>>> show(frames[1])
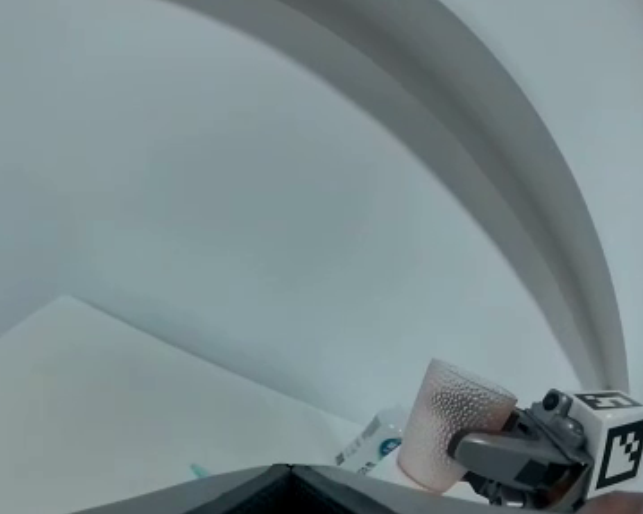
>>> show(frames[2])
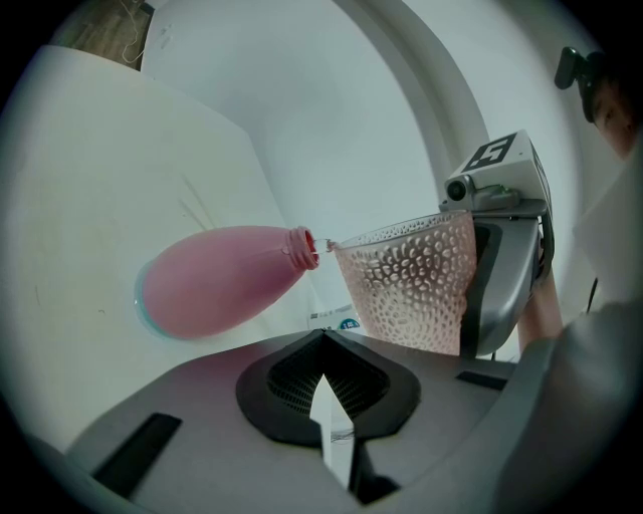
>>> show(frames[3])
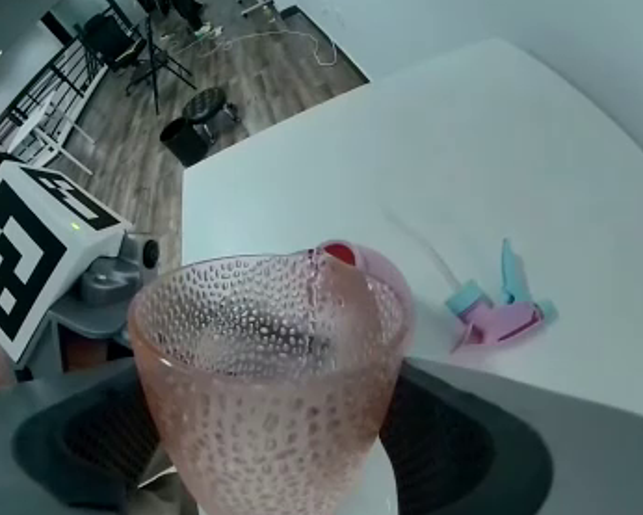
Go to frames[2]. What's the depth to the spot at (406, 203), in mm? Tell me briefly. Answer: 483 millimetres, roughly.
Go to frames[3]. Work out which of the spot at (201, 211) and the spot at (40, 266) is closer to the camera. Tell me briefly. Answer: The spot at (40, 266), I think.
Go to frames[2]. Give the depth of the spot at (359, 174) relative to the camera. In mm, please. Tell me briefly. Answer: The spot at (359, 174) sits about 458 millimetres away.
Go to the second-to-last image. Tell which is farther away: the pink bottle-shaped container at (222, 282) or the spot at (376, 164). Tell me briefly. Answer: Probably the spot at (376, 164).
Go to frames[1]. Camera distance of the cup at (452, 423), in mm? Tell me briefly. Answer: 153 millimetres from the camera.
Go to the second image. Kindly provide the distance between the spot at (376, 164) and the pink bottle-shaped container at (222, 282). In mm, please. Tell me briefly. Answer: My estimate is 544 millimetres.
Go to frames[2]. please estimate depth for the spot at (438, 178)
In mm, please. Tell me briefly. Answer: Close to 446 millimetres.
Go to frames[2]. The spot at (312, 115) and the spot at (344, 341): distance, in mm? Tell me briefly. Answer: My estimate is 608 millimetres.
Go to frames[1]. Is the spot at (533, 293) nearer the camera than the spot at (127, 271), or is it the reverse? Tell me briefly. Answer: That's the spot at (127, 271).
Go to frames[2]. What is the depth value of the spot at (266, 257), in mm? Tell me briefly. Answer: It's about 77 millimetres away.
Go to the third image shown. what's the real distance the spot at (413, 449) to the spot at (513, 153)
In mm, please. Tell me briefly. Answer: Just about 344 millimetres.
